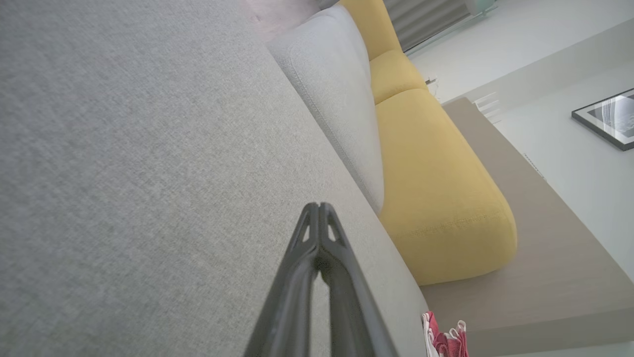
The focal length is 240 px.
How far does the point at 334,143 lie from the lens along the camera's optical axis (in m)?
0.613

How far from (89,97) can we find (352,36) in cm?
178.2

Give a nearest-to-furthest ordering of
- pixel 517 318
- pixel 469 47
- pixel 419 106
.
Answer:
pixel 517 318
pixel 419 106
pixel 469 47

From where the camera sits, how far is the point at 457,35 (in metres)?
2.633

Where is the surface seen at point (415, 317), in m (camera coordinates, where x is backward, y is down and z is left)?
(-0.476, 0.254, -0.197)

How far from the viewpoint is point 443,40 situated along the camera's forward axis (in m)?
2.734

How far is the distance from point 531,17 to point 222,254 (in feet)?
10.160

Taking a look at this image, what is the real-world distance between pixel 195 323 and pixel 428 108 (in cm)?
135.1

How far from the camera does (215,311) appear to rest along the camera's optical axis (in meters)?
0.142

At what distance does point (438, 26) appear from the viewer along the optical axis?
9.970ft

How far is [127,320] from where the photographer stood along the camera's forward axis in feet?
0.351

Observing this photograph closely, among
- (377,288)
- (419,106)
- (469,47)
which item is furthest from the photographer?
(469,47)

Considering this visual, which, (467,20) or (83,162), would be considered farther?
(467,20)

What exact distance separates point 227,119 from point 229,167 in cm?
4.5

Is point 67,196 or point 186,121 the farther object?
point 186,121

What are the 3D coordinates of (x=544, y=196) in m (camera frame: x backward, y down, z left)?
(-0.897, 0.026, -0.873)

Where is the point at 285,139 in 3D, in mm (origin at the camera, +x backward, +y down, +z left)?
(-271, -57, 35)

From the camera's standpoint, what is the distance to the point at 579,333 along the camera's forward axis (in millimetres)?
662

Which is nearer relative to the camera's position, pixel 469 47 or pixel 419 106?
pixel 419 106

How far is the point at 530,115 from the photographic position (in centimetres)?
157.9

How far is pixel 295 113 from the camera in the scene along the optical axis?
0.331 meters

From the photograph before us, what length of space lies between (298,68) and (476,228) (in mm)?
633

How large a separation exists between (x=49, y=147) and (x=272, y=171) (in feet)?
0.484
